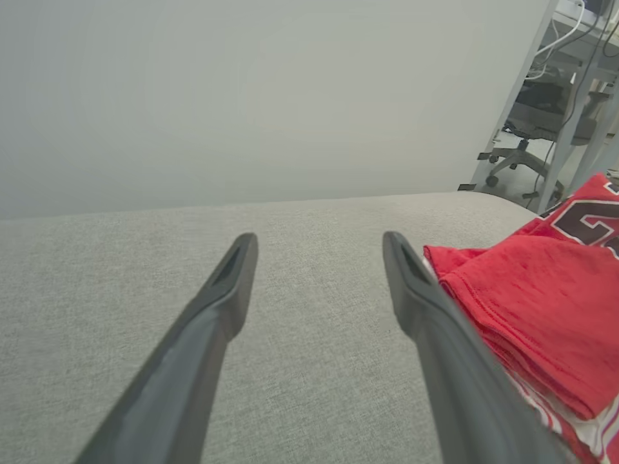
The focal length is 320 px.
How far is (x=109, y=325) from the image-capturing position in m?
0.213

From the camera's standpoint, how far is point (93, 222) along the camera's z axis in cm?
31.6

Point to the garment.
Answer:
(552,315)

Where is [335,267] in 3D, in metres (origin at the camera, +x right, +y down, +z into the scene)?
(0.025, 0.034, 0.308)

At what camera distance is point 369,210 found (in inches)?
17.26

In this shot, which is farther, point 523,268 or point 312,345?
point 523,268

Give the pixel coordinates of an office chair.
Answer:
(530, 128)

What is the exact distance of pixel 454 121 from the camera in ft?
2.347

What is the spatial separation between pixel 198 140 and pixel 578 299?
1.774 feet

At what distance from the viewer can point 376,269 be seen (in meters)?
0.316

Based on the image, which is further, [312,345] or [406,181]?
[406,181]

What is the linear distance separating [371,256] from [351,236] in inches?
1.56

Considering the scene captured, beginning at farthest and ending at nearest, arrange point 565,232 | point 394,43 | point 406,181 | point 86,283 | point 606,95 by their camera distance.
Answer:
1. point 606,95
2. point 406,181
3. point 394,43
4. point 565,232
5. point 86,283

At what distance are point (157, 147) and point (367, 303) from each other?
17.35 inches

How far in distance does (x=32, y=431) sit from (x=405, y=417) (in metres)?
0.206

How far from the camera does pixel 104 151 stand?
0.493 meters

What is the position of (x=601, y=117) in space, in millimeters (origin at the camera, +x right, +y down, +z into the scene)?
(1117, -438, 1151)

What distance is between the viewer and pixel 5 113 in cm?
41.8

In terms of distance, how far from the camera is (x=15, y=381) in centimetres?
17.1
